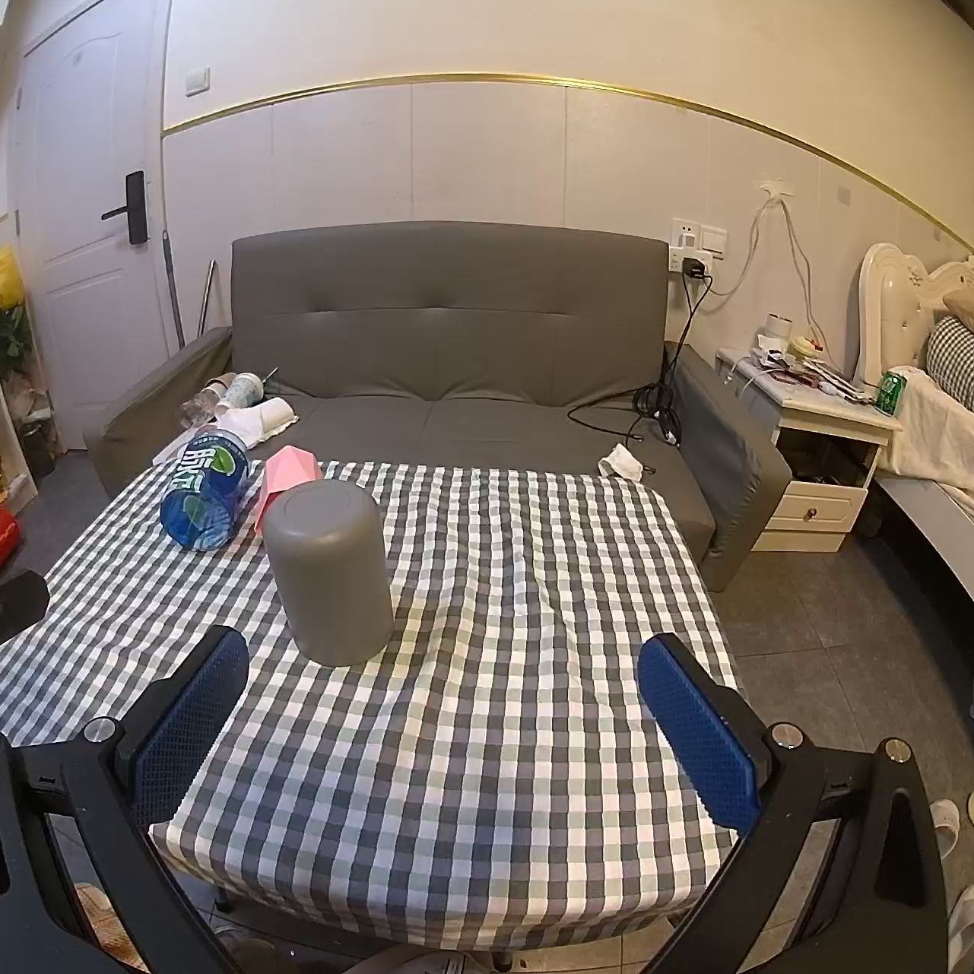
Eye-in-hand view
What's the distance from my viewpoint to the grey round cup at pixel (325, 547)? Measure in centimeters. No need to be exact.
Around 23 centimeters
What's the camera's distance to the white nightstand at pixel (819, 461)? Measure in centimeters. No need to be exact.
Around 112 centimeters
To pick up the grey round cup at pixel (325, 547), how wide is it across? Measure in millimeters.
Around 63 millimeters
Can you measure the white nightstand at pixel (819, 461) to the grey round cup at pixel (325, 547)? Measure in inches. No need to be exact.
Around 60 inches
